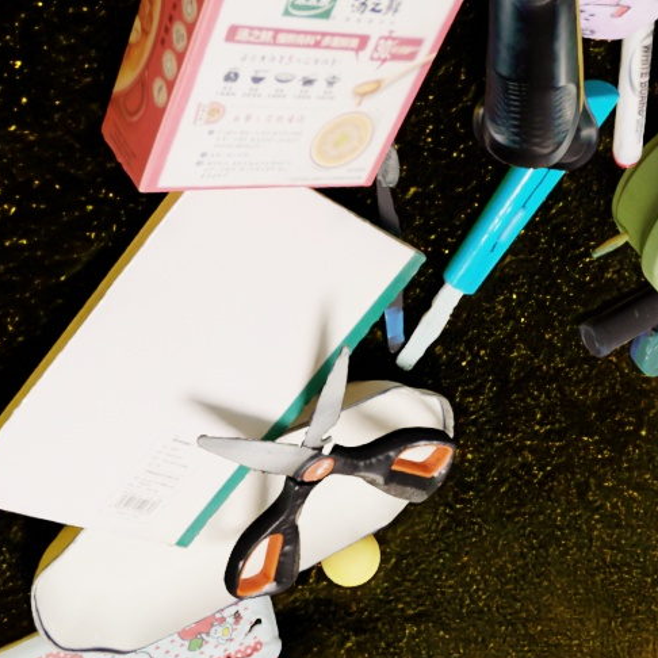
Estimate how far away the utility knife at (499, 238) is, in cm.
68.1
